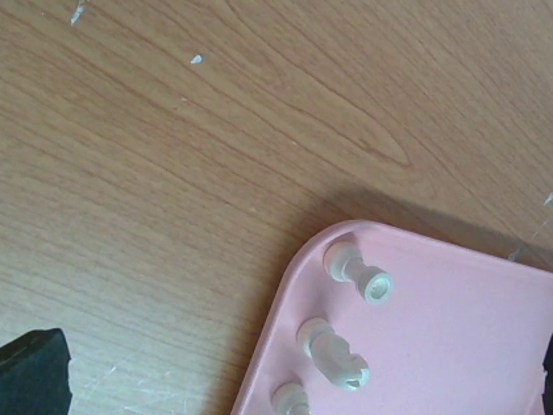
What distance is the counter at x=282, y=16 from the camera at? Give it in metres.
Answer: 0.186 m
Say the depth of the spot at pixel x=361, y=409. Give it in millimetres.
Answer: 264 mm
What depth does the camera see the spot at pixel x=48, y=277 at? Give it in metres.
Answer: 0.182 m
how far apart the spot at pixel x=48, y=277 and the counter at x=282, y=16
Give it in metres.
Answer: 0.124 m
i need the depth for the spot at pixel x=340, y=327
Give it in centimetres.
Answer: 24.1 cm
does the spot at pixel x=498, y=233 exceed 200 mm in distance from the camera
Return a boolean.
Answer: True
